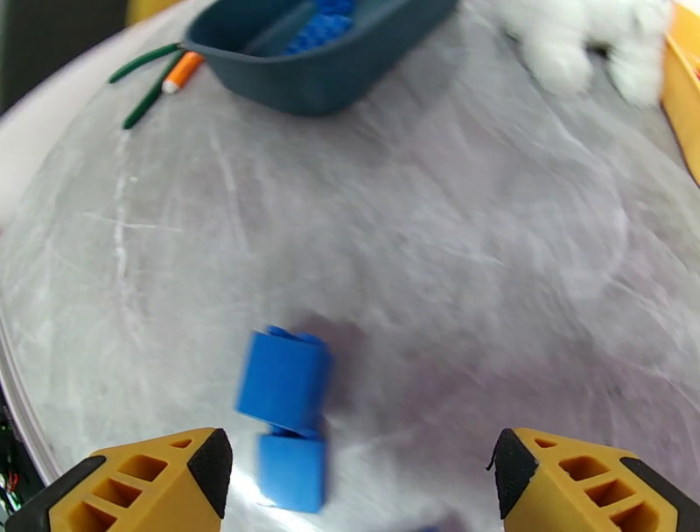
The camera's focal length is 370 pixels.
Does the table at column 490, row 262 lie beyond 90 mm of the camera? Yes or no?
Yes.
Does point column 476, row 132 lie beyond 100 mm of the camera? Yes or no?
Yes.
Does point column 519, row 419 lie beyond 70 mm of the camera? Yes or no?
Yes.
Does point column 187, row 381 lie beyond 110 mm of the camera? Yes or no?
Yes.
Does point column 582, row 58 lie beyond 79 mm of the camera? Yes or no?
Yes.
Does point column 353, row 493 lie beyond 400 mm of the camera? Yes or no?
No.
